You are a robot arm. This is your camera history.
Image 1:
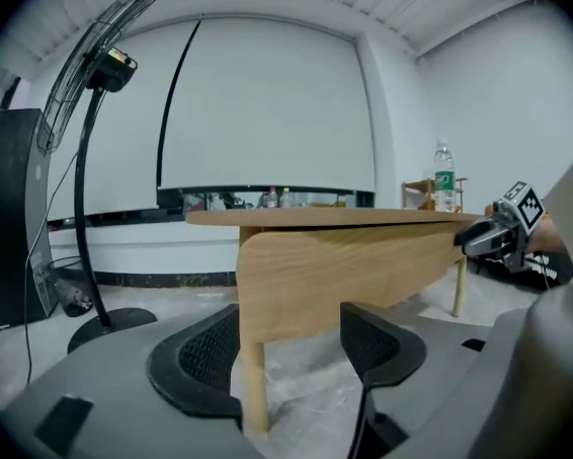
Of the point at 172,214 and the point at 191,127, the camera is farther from the point at 172,214.
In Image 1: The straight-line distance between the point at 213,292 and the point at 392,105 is 202.0 cm.
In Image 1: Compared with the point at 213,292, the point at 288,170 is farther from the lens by 23.6 cm.
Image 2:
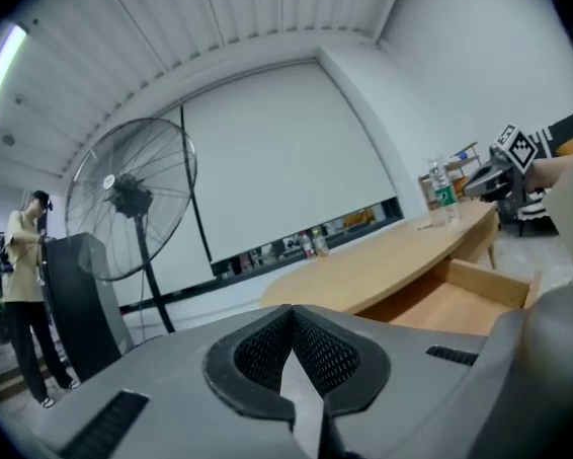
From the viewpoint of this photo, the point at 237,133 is 123.9 cm away.
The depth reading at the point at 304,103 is 125.5 cm.
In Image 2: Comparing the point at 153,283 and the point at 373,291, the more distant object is the point at 153,283.
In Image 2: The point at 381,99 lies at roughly 104.8 cm from the camera.
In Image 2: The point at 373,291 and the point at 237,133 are 153.6 cm apart.
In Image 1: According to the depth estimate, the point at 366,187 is 121.7 cm from the camera.
